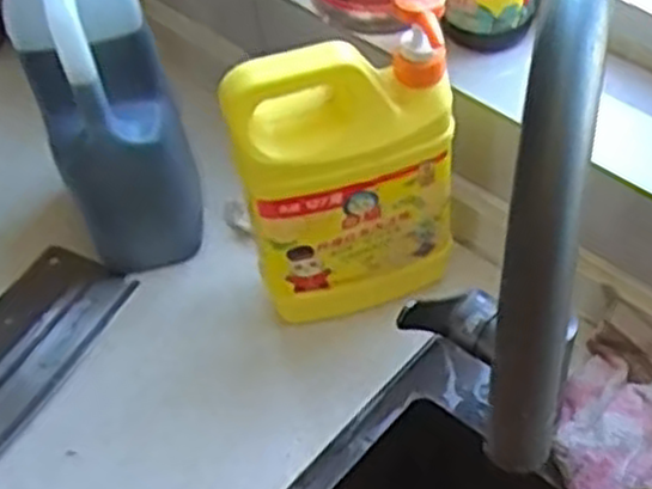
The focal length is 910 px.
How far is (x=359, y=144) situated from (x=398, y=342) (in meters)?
0.17

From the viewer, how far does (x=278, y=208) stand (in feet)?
1.97

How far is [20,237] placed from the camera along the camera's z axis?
804 mm

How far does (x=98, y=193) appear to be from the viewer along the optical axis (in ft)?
2.35

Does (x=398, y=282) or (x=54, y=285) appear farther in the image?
(x=54, y=285)

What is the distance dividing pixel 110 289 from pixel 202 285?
0.235 ft

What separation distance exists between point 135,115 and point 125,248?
0.12m

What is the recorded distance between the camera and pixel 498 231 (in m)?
0.70

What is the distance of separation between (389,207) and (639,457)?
236mm

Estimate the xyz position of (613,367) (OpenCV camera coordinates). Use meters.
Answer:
(0.209, 0.089, 0.638)

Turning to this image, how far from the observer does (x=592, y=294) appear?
647 millimetres

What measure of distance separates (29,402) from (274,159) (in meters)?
0.27

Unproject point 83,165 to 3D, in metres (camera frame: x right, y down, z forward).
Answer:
(-0.173, -0.056, 0.699)

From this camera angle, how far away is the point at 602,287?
2.114 feet

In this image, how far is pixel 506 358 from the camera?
11.29 inches

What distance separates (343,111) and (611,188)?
0.19 meters

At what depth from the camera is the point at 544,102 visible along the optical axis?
26.5 cm

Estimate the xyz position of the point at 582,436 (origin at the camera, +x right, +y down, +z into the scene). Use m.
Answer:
(0.173, 0.130, 0.591)

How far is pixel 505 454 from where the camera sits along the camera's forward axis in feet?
0.96
